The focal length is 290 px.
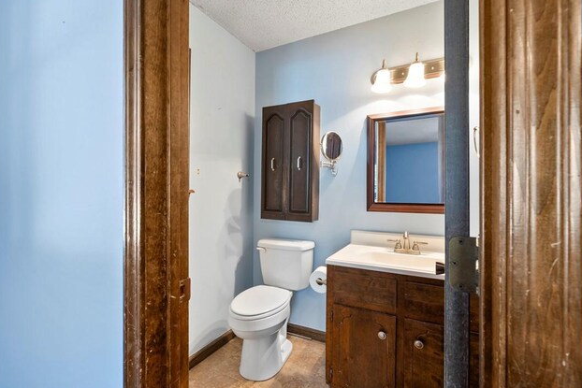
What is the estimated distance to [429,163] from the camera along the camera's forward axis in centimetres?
193

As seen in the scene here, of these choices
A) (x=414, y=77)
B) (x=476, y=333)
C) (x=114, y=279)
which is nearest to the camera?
(x=114, y=279)

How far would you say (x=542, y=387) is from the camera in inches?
14.4

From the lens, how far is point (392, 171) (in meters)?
2.05

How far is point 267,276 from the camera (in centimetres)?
224

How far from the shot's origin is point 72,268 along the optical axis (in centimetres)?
75

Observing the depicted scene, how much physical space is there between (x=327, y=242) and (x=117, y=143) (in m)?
1.78

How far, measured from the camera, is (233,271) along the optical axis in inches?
93.1

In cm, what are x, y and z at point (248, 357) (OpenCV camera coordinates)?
(-28, 108, 189)

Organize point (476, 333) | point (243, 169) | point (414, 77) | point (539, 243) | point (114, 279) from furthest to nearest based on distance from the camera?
point (243, 169)
point (414, 77)
point (476, 333)
point (114, 279)
point (539, 243)

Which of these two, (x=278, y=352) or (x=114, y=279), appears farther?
(x=278, y=352)

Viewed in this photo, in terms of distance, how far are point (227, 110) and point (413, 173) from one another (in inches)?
57.8

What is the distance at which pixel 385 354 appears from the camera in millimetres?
1524

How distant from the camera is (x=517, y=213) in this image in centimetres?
37

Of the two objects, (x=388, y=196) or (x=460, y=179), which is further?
(x=388, y=196)

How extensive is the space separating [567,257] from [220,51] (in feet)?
7.64

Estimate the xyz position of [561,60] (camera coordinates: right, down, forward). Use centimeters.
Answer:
(33, -16, 35)

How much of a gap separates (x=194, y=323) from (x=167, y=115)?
1.75m

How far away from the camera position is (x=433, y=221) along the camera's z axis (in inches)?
73.9

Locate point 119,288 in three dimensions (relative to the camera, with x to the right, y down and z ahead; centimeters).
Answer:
(-40, 22, 66)

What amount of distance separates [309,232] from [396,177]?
30.9 inches

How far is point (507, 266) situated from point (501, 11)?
0.34m

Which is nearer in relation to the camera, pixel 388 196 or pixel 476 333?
pixel 476 333
